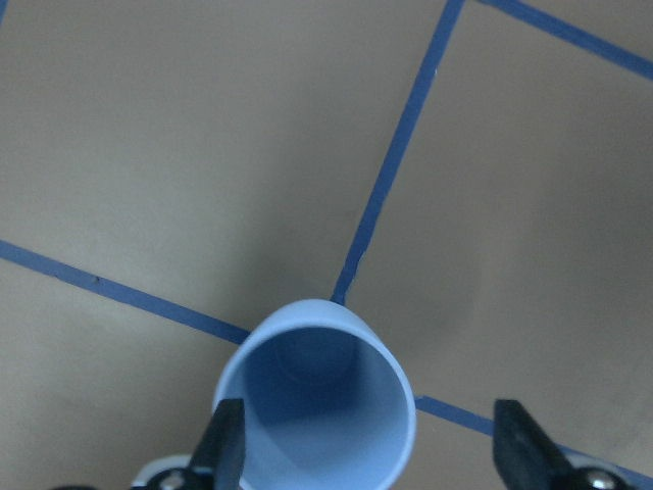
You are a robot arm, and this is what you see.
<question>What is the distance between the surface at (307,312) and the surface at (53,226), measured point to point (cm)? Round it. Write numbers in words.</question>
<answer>seventeen centimetres</answer>
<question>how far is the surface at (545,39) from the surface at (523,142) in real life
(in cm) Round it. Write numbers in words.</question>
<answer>six centimetres</answer>
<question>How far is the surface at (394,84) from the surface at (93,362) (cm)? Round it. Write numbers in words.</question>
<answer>twenty-five centimetres</answer>
